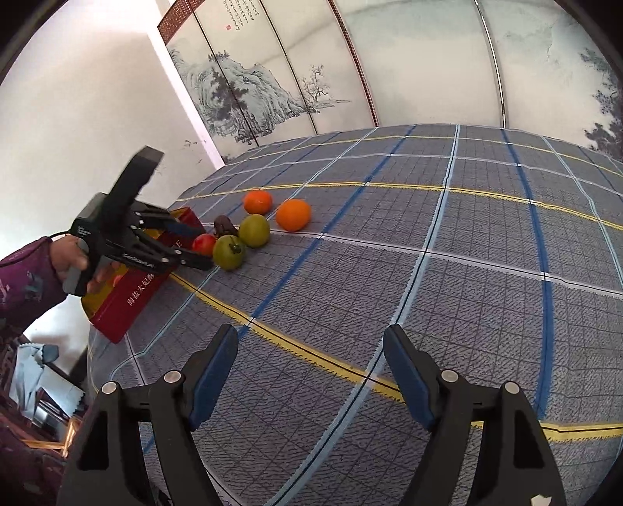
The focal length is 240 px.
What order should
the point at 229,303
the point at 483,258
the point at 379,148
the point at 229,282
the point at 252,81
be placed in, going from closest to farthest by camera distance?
the point at 483,258, the point at 229,303, the point at 229,282, the point at 379,148, the point at 252,81

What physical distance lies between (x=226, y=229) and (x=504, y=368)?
29.7 centimetres

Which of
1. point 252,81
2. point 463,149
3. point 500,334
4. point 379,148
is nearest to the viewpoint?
point 500,334

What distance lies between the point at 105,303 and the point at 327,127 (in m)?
1.186

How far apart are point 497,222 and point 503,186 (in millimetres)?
79

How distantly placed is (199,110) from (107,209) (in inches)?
73.48

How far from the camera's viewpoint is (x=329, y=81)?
32.61 inches

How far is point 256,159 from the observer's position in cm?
65.0

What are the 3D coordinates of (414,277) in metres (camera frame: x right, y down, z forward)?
(0.077, 0.009, 0.164)

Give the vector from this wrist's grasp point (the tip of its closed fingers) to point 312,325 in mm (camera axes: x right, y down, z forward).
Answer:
(1, 6, 36)

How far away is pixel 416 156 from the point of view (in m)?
0.315

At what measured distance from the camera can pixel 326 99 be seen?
0.926 meters

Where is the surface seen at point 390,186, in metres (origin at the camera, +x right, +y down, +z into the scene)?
(0.098, -0.095, 0.270)

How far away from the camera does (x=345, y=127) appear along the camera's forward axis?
0.972 metres

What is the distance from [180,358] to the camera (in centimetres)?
17.9

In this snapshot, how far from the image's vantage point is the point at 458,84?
1.641 ft

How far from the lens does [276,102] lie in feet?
3.798

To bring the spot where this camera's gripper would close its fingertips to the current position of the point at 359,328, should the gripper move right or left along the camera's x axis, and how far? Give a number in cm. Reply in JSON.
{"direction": "right", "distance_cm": 3.1}

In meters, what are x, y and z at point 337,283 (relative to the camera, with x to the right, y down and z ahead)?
(0.021, 0.015, 0.187)

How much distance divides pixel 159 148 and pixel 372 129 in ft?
5.627

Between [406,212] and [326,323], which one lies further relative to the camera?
[406,212]

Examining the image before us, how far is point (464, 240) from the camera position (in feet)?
0.557

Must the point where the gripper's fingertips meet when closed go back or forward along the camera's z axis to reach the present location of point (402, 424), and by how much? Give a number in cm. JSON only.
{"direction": "back", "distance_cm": 3.3}

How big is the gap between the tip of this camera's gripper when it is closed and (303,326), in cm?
3.9

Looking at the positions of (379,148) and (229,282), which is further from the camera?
(379,148)

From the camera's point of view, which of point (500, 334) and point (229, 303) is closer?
point (500, 334)

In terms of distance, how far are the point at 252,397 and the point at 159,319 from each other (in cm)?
17.2
